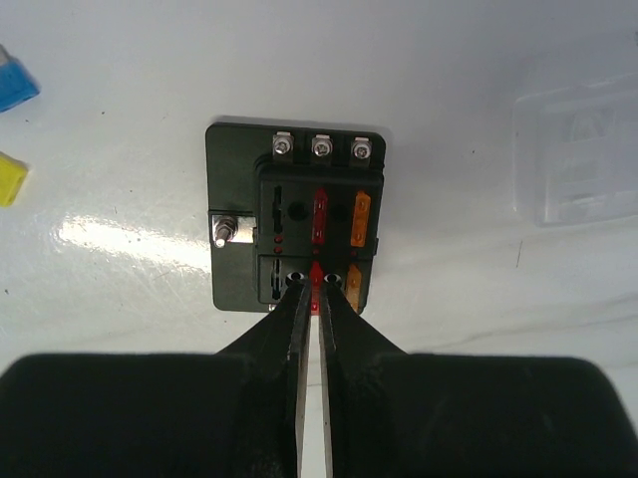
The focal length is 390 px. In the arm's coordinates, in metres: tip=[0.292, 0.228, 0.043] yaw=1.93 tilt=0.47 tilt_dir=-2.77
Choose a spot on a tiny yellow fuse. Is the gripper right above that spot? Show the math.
Tiny yellow fuse: pixel (12, 171)
Going straight down, the gripper lands at: (307, 278)
Gap right in the image ≈ -0.120 m
Gap up in the image ≈ 0.040 m
Image right, in the arm's axes = (cos(yaw), sin(yaw)) = (cos(1.93), sin(1.93)) = (-0.352, 0.936)
Image up, in the arm's axes = (-sin(yaw), cos(yaw)) = (-0.936, -0.352)
Move = gap right × image right + gap up × image up = -0.120 × (-0.352, 0.936) + 0.040 × (-0.936, -0.352) = (0.005, -0.126) m
Goal = tip + move = (0.292, 0.228) + (0.005, -0.126) = (0.297, 0.102) m
Distance to move = √(0.005² + (-0.126)²) = 0.126 m
Lined up (within 0.02 m)? 0.126 ≥ 0.02, so no
